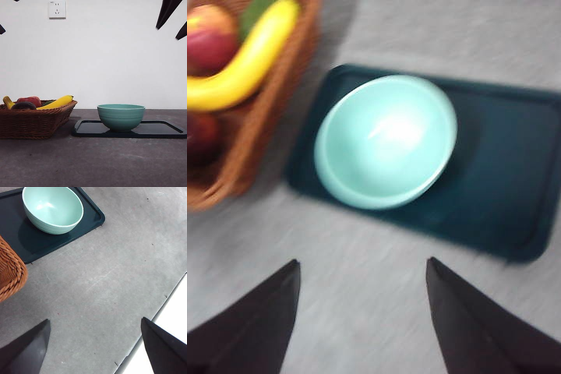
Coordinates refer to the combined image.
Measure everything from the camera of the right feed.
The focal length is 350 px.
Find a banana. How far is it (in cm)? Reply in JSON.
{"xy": [234, 65], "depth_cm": 40.0}
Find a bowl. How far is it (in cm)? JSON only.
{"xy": [386, 140], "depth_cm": 35.9}
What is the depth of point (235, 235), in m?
0.39
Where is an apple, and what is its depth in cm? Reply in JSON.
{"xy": [205, 35], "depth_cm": 40.6}
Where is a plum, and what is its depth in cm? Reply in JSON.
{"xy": [192, 135], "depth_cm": 37.4}
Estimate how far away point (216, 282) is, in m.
0.38
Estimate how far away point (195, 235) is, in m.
0.40
